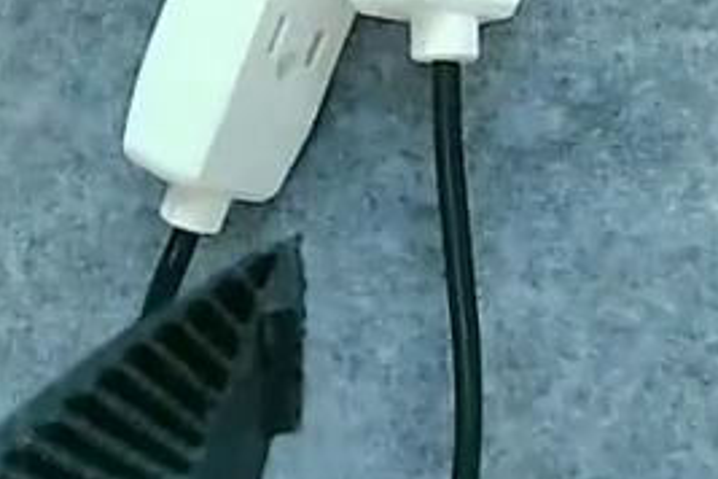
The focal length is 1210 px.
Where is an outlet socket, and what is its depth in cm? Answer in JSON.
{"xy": [240, 41], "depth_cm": 18.6}
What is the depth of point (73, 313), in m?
0.24
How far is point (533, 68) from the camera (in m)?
0.21
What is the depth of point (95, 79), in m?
0.25
